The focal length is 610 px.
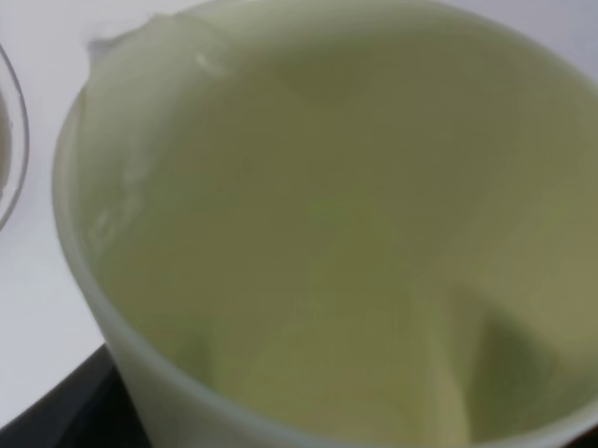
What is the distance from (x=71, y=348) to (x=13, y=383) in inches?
0.99

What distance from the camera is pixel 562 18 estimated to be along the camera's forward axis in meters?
0.384

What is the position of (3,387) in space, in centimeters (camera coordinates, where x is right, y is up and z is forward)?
(-10.9, -6.0, 23.0)

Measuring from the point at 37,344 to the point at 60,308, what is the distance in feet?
0.053

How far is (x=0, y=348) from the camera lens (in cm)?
23.0

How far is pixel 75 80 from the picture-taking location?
0.258 metres

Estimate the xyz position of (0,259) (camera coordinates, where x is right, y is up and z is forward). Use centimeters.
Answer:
(-11.1, -1.3, 23.2)

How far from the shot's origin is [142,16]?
28.6 centimetres

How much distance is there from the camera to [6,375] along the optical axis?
231 mm

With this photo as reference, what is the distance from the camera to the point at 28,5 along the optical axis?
244 mm

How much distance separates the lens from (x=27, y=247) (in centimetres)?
23.9

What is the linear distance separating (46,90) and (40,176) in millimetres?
35

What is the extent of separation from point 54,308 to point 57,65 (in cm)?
9.8

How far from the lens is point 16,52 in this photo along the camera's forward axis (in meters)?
0.241

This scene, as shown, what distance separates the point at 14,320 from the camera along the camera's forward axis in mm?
234

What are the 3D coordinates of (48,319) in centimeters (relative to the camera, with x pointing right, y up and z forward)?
(-9.8, -3.8, 24.4)
